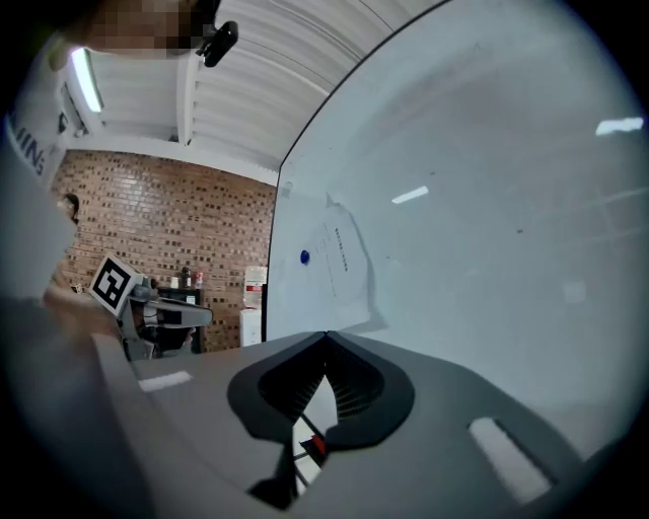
Tell me the distance between point (263, 153) and point (341, 150). [metres] 1.95
What's the range from the camera to point (255, 174)? [metres] 1.67
Tell me how far into the scene point (341, 150) sits, measured from the camera. [metres] 0.26
quick check: point (373, 291) or point (242, 219) closer to cam? point (373, 291)
